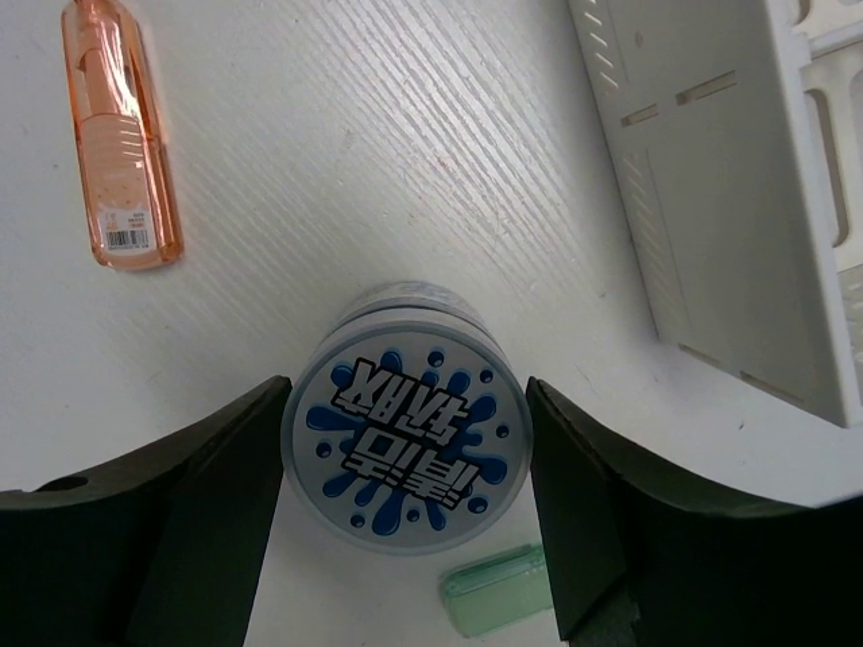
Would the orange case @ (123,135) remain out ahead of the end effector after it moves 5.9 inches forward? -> no
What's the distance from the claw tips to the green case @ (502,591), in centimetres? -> ~11.4 centimetres
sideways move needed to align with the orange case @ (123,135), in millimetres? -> left 93 millimetres
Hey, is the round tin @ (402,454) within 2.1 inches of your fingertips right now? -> yes
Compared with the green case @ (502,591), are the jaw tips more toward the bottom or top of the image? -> top
